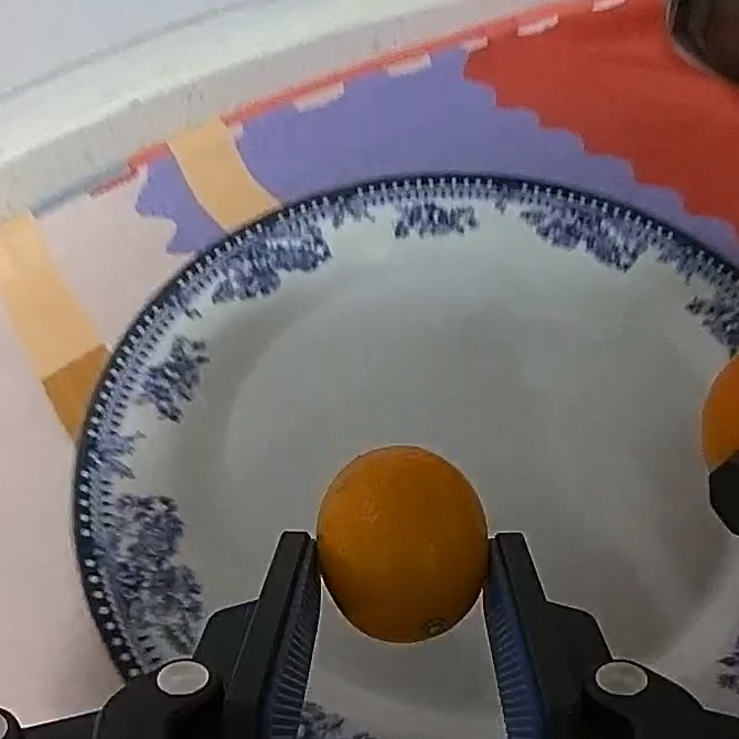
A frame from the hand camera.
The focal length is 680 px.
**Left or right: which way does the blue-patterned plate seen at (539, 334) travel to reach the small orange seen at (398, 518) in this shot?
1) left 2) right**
1

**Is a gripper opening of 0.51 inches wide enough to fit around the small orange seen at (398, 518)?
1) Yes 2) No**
2

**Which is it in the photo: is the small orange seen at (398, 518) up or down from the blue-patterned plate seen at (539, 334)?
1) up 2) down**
2

